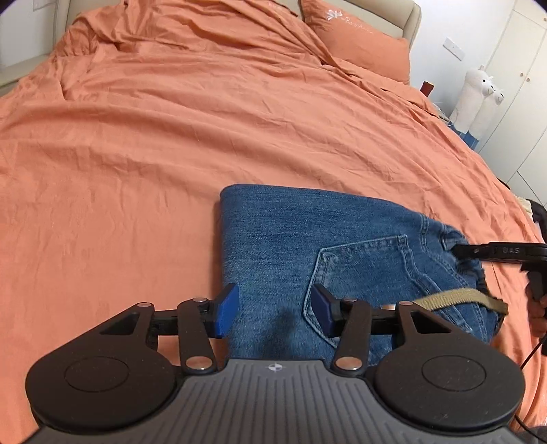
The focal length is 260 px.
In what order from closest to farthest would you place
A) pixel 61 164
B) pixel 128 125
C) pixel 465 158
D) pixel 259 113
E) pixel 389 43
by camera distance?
1. pixel 61 164
2. pixel 128 125
3. pixel 259 113
4. pixel 465 158
5. pixel 389 43

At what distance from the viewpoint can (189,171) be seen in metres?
0.262

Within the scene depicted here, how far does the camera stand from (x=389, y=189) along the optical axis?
35.9 centimetres

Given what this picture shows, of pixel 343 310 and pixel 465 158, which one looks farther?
pixel 465 158

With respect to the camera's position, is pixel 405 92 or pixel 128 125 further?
pixel 405 92

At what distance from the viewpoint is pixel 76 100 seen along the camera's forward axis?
287mm

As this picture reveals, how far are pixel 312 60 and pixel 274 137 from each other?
22.97 inches

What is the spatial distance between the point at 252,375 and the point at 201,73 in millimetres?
557

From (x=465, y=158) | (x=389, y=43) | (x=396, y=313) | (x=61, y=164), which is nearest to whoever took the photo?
(x=396, y=313)

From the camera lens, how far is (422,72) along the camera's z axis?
50.51 inches

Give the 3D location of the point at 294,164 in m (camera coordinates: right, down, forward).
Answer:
(0.029, -0.088, 0.324)

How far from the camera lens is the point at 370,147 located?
43.3 centimetres

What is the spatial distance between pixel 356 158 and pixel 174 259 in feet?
1.046

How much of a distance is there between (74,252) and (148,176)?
0.367ft

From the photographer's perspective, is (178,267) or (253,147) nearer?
(178,267)

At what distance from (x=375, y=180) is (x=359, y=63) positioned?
86.6cm

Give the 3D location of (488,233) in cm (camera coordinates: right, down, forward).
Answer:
(45.6, 0.5, 39.4)

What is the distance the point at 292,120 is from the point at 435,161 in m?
0.380

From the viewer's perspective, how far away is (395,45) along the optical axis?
3.080 ft

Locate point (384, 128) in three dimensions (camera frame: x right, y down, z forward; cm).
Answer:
(26.1, -23.9, 51.7)

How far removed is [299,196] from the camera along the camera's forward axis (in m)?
0.223

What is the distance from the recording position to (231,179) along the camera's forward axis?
0.274 meters

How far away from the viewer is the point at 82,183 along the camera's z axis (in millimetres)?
212
